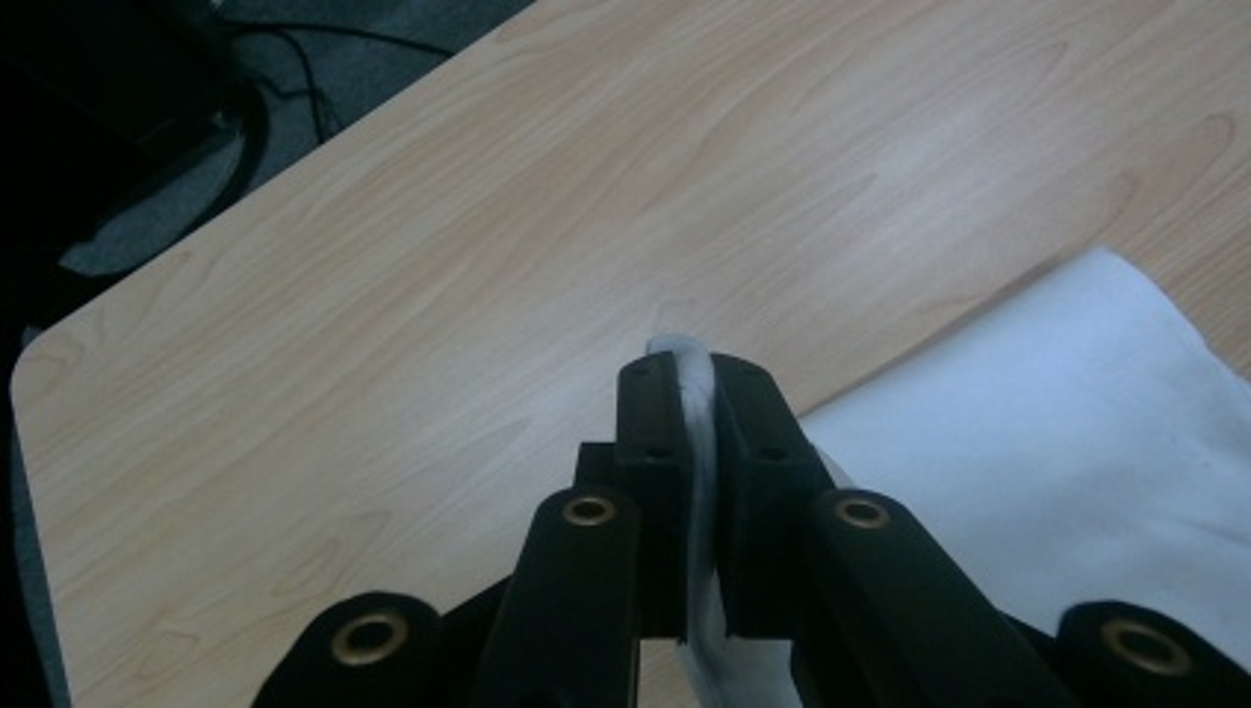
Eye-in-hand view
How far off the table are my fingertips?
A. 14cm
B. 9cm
A

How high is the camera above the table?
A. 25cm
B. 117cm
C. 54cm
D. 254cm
A

